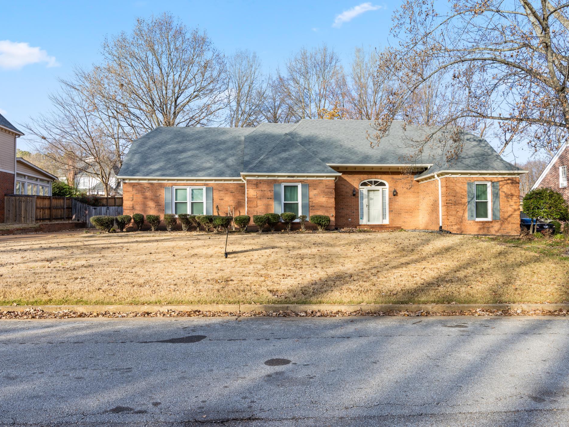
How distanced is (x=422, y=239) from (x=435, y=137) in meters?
9.06

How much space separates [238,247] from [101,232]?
879 centimetres

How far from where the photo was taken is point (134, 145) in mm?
24020

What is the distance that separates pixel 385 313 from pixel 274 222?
1270 centimetres

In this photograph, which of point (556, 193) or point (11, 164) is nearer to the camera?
point (556, 193)

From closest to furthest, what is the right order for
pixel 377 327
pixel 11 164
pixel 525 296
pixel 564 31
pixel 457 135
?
pixel 377 327, pixel 525 296, pixel 564 31, pixel 457 135, pixel 11 164

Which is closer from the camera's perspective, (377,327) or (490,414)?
(490,414)

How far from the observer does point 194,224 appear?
2122cm

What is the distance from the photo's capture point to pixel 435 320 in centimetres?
716

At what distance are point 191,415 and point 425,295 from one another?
20.0 feet

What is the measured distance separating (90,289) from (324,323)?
4972 millimetres

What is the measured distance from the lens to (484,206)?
20.4m

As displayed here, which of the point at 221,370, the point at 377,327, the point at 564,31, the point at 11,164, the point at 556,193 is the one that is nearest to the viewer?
the point at 221,370

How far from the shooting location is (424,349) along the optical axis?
541cm

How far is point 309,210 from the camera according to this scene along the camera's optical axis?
68.4ft

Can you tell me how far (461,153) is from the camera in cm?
2138

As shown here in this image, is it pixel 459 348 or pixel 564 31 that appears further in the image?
pixel 564 31

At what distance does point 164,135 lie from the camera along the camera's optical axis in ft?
82.5

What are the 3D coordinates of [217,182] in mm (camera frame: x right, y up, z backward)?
(-3425, 1578, -21997)

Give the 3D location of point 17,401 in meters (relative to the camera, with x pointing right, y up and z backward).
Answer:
(-2.37, -1.67, -3.87)

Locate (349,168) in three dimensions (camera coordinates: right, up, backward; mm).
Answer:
(3332, 2330, -21983)

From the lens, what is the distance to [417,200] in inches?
894

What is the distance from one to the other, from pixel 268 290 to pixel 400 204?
49.8 feet
